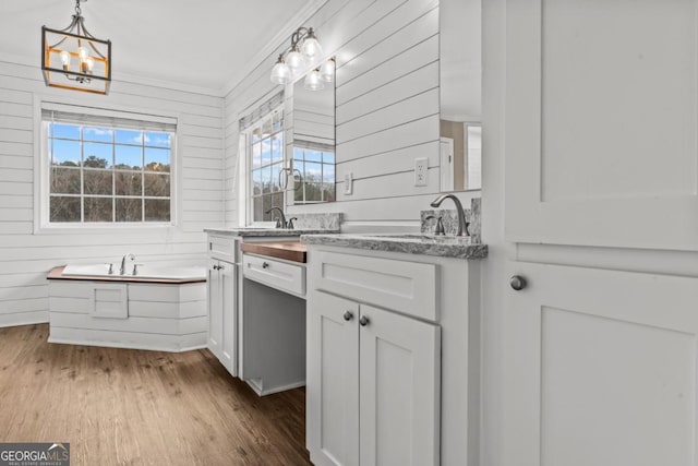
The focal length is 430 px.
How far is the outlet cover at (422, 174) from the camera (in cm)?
192.3
